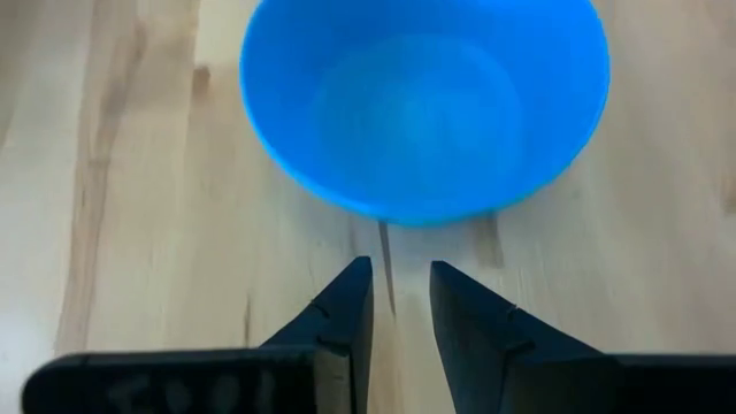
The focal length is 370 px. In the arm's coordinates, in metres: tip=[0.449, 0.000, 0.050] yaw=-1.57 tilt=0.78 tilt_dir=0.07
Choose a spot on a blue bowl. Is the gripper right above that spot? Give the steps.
Blue bowl: at (426, 101)
Spot straight below the gripper: (405, 298)
Offset right in the picture ~ 0.012 m
Offset up in the picture ~ 0.082 m
Picture right, in the arm's axes = (cos(yaw), sin(yaw)) = (cos(-1.57), sin(-1.57)) = (0.001, -1.000)
Picture up, in the arm's axes = (-sin(yaw), cos(yaw)) = (1.000, 0.001)
Move = offset right * picture right + offset up * picture up = 0.012 * (0.001, -1.000) + 0.082 * (1.000, 0.001) = (0.082, -0.012) m
Goal = tip + move = (0.449, 0.000) + (0.082, -0.012) = (0.531, -0.012) m
Distance to move = sqrt(0.082**2 + (-0.012)**2) = 0.083 m
Lined up (within 0.02 m)? 0.083 >= 0.02, so no
